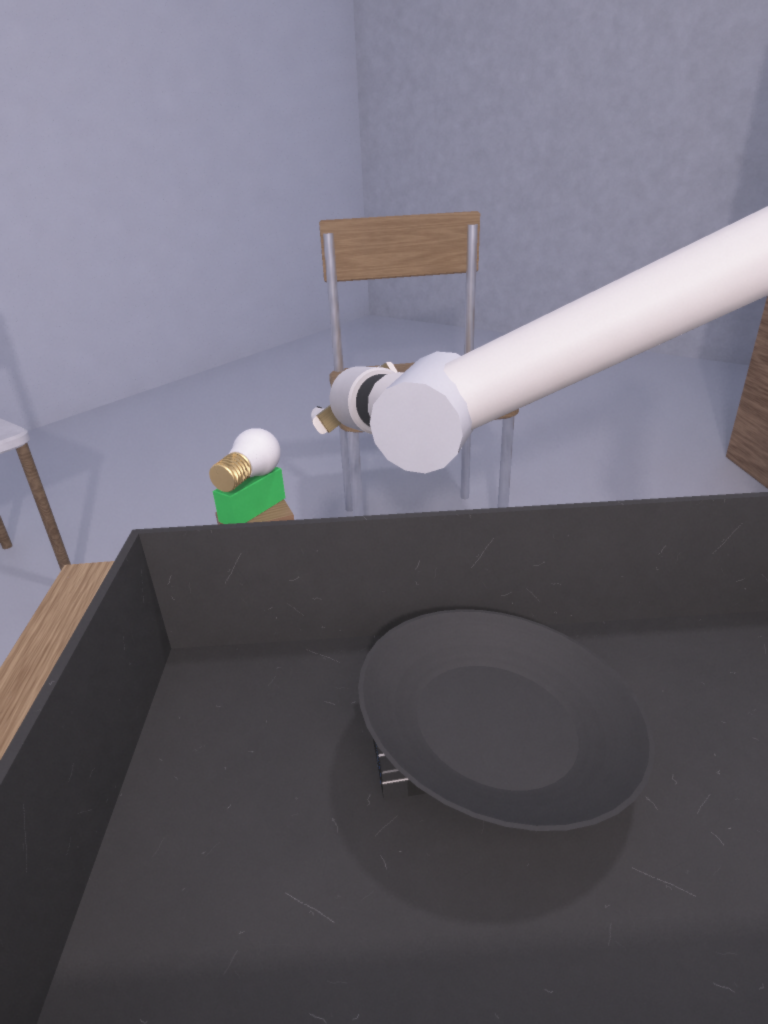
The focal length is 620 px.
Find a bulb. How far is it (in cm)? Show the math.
Location: (246, 459)
Endpoints: (209, 475), (277, 441)
Size in the image = sqrt((277 - 209)^2 + (475 - 441)^2) = 76 px
Actual size: about 6.7 cm
Distance from the camera = focal length * actual size / size in the image = 620 * 6.7 / 76 = 54.7 cm
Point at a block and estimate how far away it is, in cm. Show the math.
Location: (250, 498)
Endpoints: (217, 510), (283, 486)
Size in the image = sqrt((283 - 217)^2 + (510 - 486)^2) = 70 px
Actual size: about 6.6 cm
Distance from the camera = focal length * actual size / size in the image = 620 * 6.6 / 70 = 58.5 cm
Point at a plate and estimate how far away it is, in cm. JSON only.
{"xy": [506, 720], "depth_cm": 41.6}
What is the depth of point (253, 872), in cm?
36.6
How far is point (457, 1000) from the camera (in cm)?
30.7
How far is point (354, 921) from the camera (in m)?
0.340
